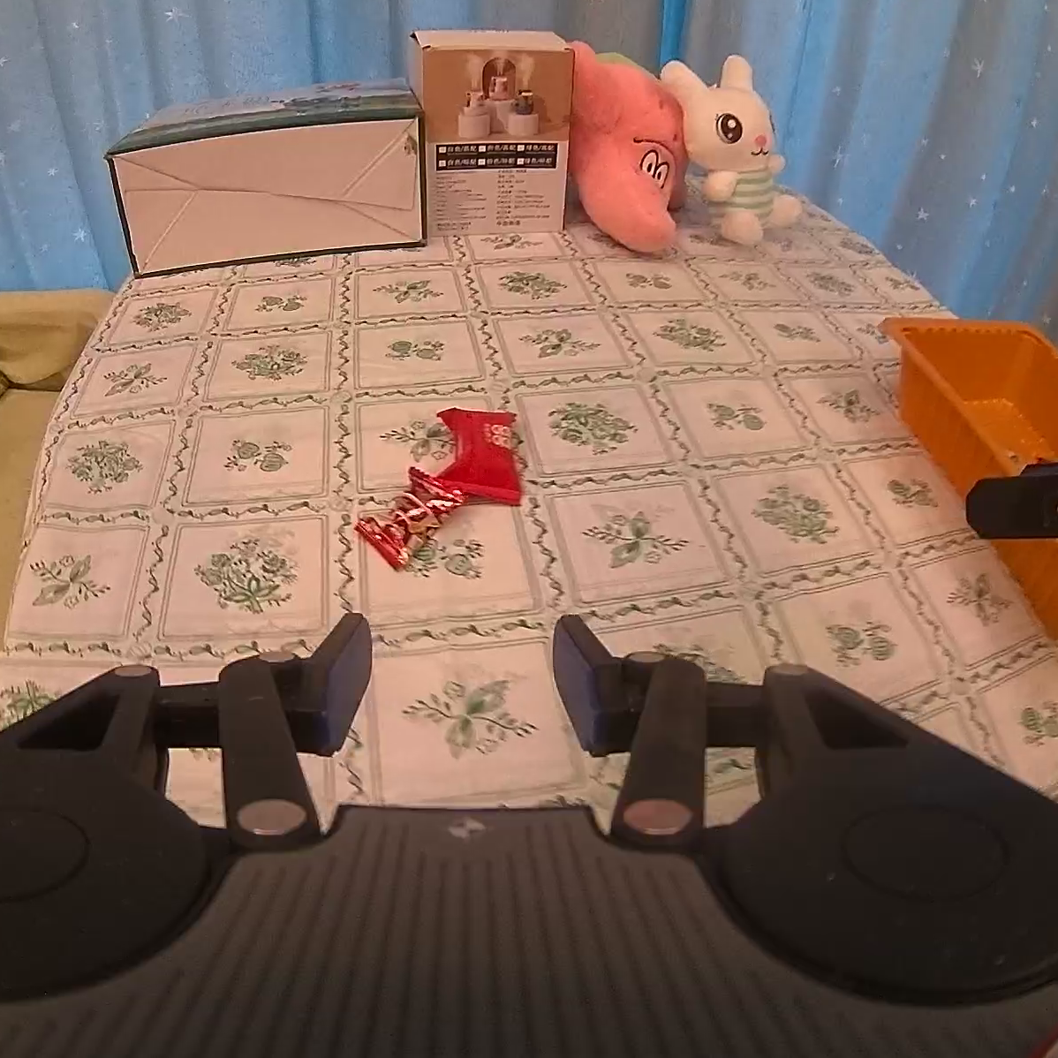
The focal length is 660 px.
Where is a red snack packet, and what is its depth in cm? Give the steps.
Pixel: (484, 470)
Endpoints: (478, 498), (480, 412)
Span in the image = sqrt((480 - 478)^2 + (498 - 412)^2) = 86 px
Actual span: about 4.8 cm
Distance from the camera = focal length * actual span / span in the image = 660 * 4.8 / 86 = 36.8 cm
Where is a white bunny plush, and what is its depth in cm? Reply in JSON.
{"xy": [729, 135], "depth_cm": 52.7}
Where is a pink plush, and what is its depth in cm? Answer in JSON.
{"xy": [626, 118], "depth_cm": 54.9}
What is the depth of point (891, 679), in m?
0.268
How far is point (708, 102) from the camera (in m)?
0.524
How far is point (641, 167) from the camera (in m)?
0.563
